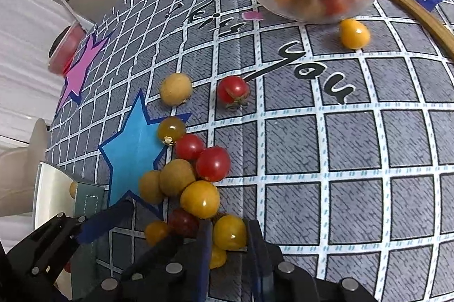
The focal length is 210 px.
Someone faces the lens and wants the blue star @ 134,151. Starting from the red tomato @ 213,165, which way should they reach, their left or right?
right
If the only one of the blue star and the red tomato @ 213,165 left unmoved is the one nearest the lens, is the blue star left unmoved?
no
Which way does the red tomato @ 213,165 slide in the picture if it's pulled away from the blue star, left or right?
right
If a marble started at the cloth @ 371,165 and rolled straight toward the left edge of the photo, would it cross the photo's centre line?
yes
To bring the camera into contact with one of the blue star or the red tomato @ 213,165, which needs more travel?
the blue star
